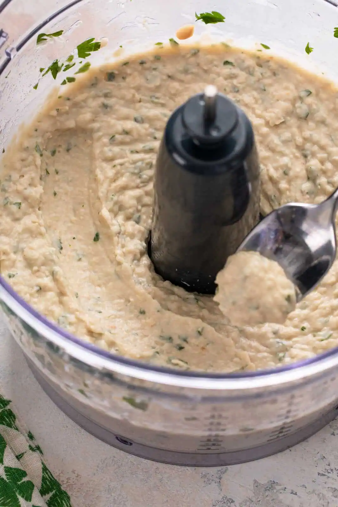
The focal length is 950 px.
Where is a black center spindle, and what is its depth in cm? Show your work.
Position in the image: (203, 191)
Opposite edges: (188, 290), (215, 88)
Size in the image = √((215 − 188)² + (290 − 88)²) = 204 px
Real size ≈ 8.6 cm
Depth = focal length × real size ÷ size in the image = 950 × 8.6 ÷ 204 = 40.0 cm
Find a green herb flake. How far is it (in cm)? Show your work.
Position in the image: (210, 17)
Opposite edges: (195, 16), (225, 18)
Size in the image = √((225 − 195)² + (18 − 16)²) = 30 px
Real size ≈ 1.6 cm
Depth = focal length × real size ÷ size in the image = 950 × 1.6 ÷ 30 = 50.7 cm
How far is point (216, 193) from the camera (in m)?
0.392
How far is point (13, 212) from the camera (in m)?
0.452
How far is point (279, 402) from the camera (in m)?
0.387
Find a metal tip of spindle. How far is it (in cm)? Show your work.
Position in the image: (210, 103)
Opposite edges: (209, 124), (211, 85)
Size in the image = √((211 − 209)² + (124 − 85)²) = 39 px
Real size ≈ 1.5 cm
Depth = focal length × real size ÷ size in the image = 950 × 1.5 ÷ 39 = 36.5 cm
